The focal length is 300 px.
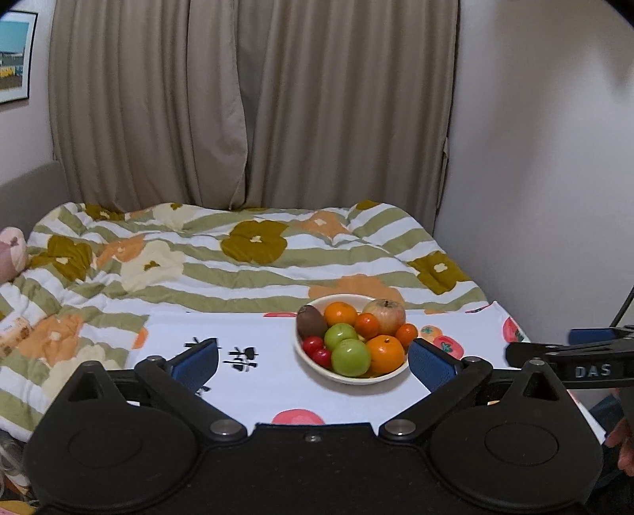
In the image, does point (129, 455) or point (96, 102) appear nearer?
point (129, 455)

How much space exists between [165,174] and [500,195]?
154.1 cm

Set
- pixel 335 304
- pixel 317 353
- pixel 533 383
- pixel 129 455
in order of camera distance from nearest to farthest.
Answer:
pixel 129 455, pixel 533 383, pixel 317 353, pixel 335 304

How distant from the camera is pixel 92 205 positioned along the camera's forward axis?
1.21m

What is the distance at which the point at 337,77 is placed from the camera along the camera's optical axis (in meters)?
1.16

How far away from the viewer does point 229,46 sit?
94.3 cm

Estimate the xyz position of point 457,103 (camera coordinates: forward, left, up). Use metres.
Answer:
(1.190, -0.744, 0.876)

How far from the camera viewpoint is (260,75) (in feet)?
3.62

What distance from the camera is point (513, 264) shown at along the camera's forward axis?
3.162 ft

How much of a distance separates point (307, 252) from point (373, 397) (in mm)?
685

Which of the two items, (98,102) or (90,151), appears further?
(90,151)

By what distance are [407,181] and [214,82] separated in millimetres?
1095

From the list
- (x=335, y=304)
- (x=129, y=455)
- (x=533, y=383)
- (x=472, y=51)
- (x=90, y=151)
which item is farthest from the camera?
(x=90, y=151)

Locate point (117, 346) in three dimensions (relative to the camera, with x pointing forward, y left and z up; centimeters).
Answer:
(65.5, 52.6, -19.1)

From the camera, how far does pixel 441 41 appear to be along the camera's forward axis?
40.62 inches

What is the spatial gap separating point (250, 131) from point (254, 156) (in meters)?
0.12

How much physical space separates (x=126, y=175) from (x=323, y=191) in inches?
42.47

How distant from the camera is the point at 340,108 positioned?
124.1 cm

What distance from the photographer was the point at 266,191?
1442 millimetres

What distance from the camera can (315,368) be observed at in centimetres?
39.4

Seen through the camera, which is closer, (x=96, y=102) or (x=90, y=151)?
(x=96, y=102)

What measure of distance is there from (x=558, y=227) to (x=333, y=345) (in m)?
0.89

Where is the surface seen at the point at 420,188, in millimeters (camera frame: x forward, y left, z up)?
(1504, -594, 479)
